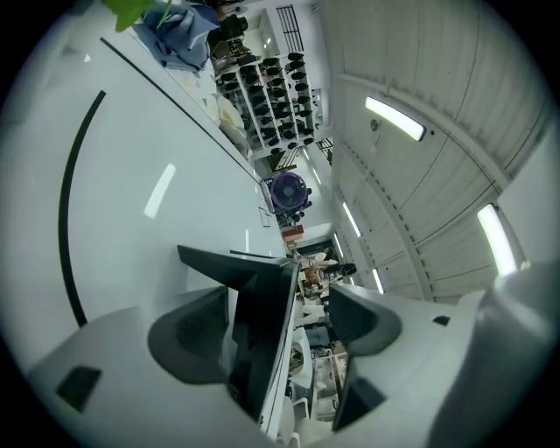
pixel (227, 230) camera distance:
223 millimeters
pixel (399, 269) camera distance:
2426 millimeters
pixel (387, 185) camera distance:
2341 millimeters
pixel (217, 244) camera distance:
184 millimeters
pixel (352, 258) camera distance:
5344 millimeters
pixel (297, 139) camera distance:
2919 millimeters
